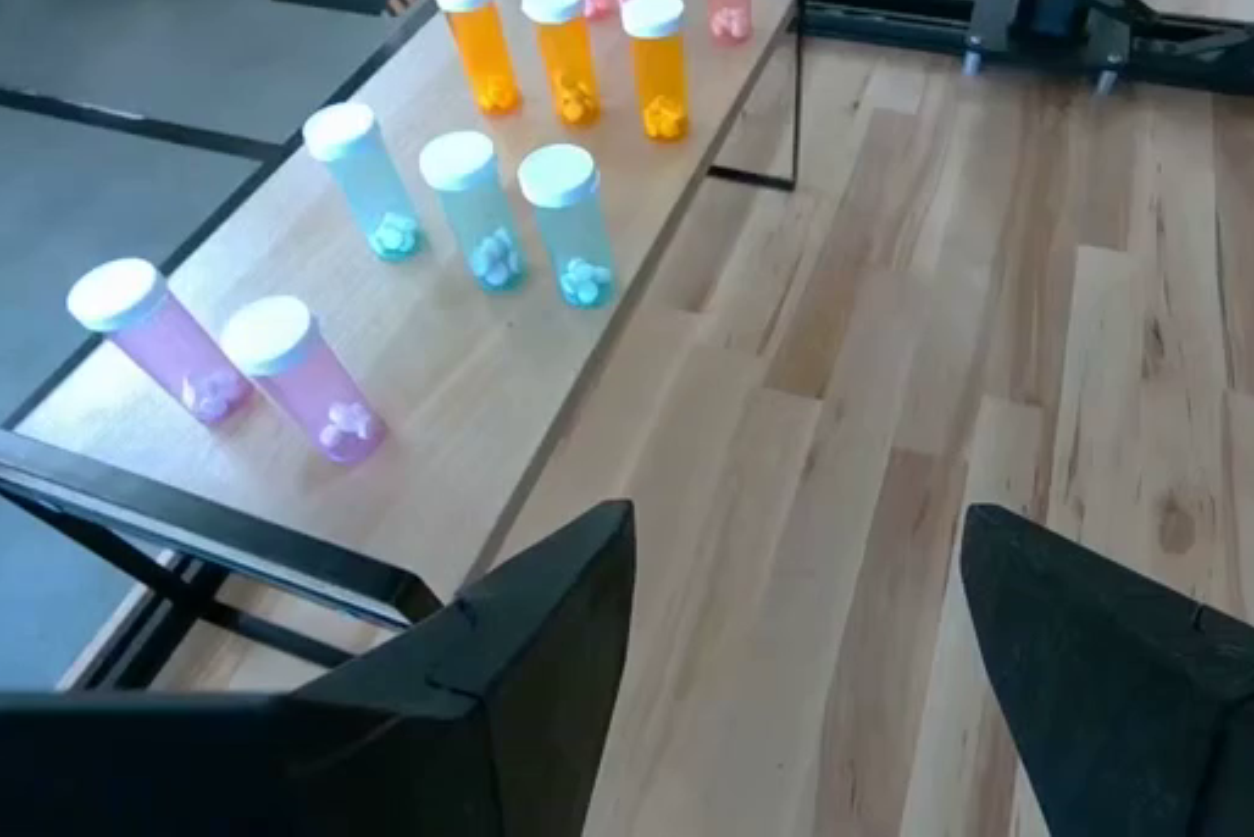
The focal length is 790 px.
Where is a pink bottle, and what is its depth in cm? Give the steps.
Pixel: (120, 301)
Edges: (138, 362), (188, 312)
Span in the image = √((188 - 138)² + (362 - 312)²) = 71 px
Physical span ≈ 2.3 cm
Depth = focal length · physical span / span in the image = 790 · 2.3 / 71 = 25.6 cm
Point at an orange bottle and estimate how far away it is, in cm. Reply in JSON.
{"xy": [496, 91], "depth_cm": 38.9}
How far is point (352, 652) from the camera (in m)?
0.391
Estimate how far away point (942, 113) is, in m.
0.618
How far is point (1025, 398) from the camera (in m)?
0.460
